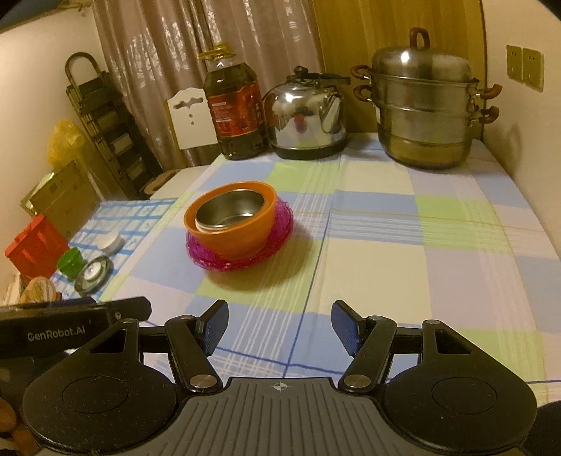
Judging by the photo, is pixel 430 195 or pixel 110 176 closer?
pixel 430 195

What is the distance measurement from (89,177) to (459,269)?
7.302 feet

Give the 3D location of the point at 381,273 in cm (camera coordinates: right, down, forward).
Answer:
(14.9, 4.5, 35.7)

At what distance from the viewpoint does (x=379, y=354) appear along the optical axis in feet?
0.224

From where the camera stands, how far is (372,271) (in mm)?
364

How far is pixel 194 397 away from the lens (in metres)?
0.050

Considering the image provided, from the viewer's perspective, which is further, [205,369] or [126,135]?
[126,135]

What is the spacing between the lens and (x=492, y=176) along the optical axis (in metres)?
0.467

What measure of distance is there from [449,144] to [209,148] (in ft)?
5.889

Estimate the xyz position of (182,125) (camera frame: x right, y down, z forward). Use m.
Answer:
(-0.638, -0.767, 1.531)

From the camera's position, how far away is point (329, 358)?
0.281m

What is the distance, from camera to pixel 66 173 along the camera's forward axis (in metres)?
1.167

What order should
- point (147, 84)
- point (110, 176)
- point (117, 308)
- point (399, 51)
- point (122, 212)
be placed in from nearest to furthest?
point (117, 308), point (399, 51), point (122, 212), point (147, 84), point (110, 176)

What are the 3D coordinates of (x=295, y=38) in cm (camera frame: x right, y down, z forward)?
(10.2, -122.3, 122.4)

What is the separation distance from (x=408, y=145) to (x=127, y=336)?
61.1cm

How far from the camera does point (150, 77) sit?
159.2 cm

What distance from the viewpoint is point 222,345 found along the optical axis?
322mm

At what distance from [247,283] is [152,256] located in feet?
0.753

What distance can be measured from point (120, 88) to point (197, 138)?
3.731ft

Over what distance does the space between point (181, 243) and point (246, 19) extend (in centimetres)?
154.6

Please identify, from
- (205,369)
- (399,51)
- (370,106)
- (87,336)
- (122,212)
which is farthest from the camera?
(122,212)

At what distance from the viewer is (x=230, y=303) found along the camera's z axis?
0.375 m

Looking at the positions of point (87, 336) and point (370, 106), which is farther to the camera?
point (370, 106)
